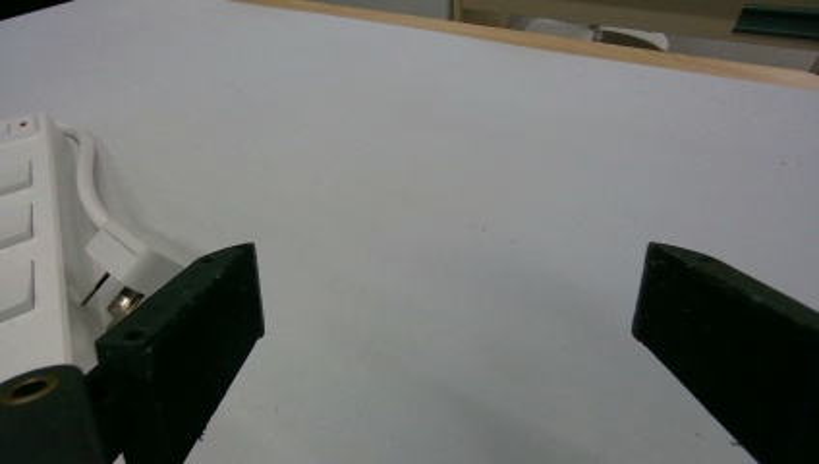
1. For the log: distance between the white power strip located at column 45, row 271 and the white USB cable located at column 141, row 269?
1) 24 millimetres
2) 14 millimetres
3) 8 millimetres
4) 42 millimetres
4
